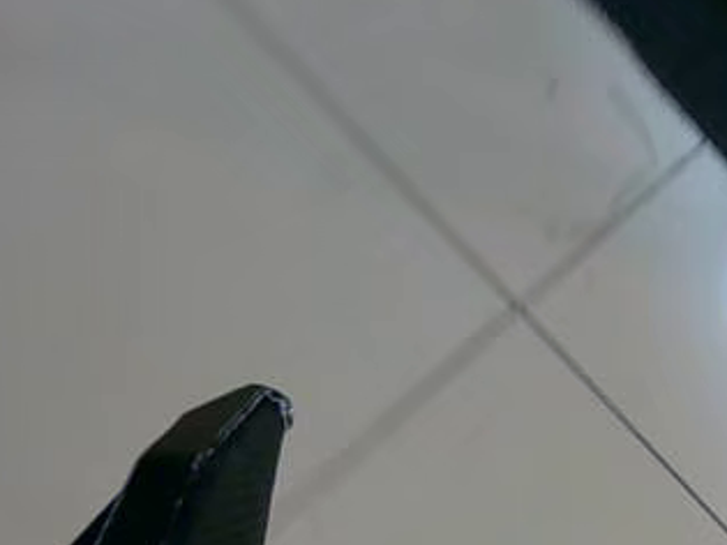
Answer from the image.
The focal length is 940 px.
- estimated 3D distance, the point at (409, 255) to the point at (552, 155): 0.125m
- the point at (552, 155) depth: 0.618m
- distance camera to the point at (409, 255): 0.670m
- estimated depth of the point at (462, 185): 0.644m
- est. distance the point at (393, 250) to the point at (621, 414): 0.200m
- depth of the point at (621, 414): 0.651m
- measured depth of the point at (393, 250): 0.674m
